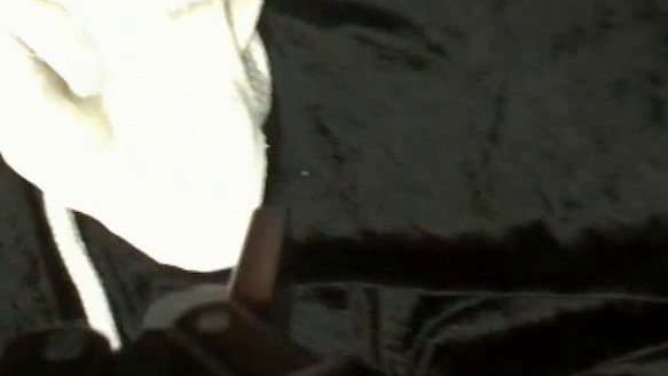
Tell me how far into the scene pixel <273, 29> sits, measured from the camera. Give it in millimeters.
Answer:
407 mm.
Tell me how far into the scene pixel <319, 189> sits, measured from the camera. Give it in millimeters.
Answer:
434 mm.
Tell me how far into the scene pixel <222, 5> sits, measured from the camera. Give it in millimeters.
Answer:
391 mm.
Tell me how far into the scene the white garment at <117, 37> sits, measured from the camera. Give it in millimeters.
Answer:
394 mm.
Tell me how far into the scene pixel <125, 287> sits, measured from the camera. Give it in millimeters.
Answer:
506 mm.
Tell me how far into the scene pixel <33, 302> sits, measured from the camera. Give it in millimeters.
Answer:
536 mm.
